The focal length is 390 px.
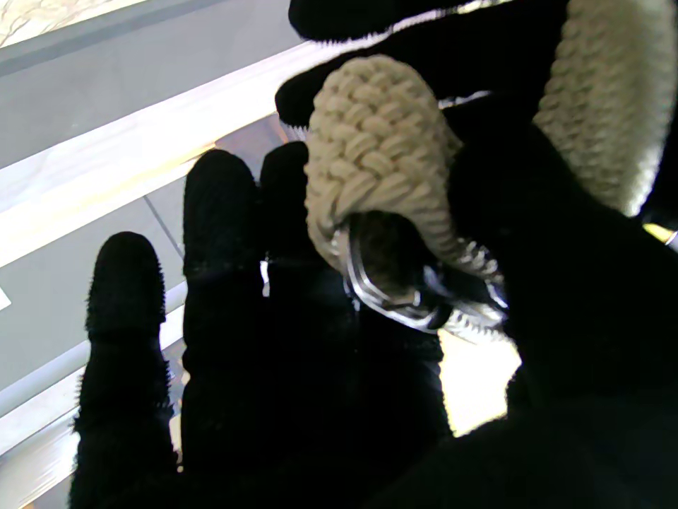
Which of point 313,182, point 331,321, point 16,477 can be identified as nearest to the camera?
point 313,182

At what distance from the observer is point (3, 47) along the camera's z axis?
0.28 m

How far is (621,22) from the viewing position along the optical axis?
3.03 inches

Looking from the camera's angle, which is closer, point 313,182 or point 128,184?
point 313,182

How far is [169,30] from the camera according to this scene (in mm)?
349

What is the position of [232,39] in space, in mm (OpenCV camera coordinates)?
(-107, -215, 377)

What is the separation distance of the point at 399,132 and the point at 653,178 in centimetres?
6.1

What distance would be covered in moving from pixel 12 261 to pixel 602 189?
383mm

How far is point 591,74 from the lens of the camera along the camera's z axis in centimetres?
8.4

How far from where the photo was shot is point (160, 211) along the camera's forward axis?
345mm

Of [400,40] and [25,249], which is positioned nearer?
[400,40]

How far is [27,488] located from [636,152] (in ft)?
1.44

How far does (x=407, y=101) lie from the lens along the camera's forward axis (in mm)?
73

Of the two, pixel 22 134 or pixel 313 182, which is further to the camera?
pixel 22 134

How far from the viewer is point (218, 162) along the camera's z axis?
3.49 inches

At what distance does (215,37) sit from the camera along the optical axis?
369 mm

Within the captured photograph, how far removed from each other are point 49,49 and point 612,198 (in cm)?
40.6

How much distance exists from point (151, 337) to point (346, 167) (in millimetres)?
79

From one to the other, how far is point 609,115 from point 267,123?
35.3cm

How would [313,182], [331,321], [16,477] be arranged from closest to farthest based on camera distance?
1. [313,182]
2. [331,321]
3. [16,477]

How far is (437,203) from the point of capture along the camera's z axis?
73 millimetres

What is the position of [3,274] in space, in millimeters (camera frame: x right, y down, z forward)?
(-275, 16, 287)

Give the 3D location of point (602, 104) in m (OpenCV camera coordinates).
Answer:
(0.054, -0.031, 0.084)
